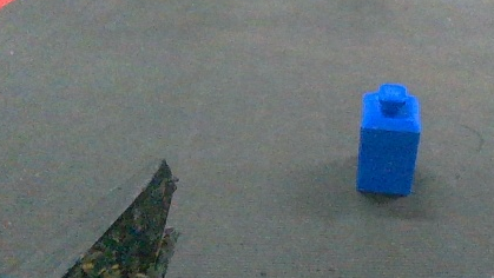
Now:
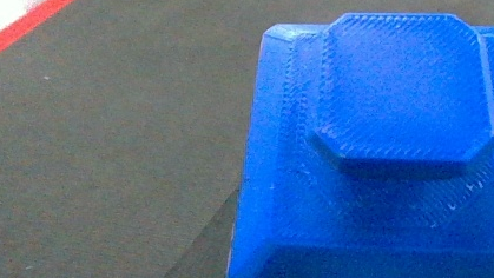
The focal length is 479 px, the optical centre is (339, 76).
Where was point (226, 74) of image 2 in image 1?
[179, 44]
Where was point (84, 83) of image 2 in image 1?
[50, 55]
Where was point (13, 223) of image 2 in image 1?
[15, 147]
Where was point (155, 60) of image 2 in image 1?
[112, 37]
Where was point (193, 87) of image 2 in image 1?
[152, 53]
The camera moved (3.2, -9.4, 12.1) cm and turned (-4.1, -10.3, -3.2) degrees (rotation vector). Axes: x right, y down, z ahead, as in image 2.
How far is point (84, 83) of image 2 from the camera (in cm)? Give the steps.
Match in image 1: (50, 55)
Lens distortion: small
Corrected for the turn = (50, 55) rotated by (4.1, 10.3, 3.2) degrees = (158, 11)
Parallax in x = 158 − 84 = 74 px
Pixels from centre = 158 − 339 = -181 px
Depth = (focal length × move right − pixels from centre × move ahead) ÷ parallax = (479 × 3.2 − (-181) × 12.1) ÷ 74 = (1532.8 − (-2190.1)) ÷ 74 = 3722.9 ÷ 74 = 50.3 cm
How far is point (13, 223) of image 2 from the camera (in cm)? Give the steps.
Match in image 1: (15, 147)
Lens distortion: small
Corrected for the turn = (15, 147) rotated by (4.1, 10.3, 3.2) degrees = (127, 93)
Parallax in y = 93 − 223 = -130 px
Pixels from centre = 93 − 76 = 17 px
Depth = (focal length × move down − pixels from centre × move ahead) ÷ parallax = (479 × (-9.4) − 17 × 12.1) ÷ (-130) = (-4502.6 − 205.7) ÷ (-130) = -4708.3 ÷ (-130) = 36.2 cm
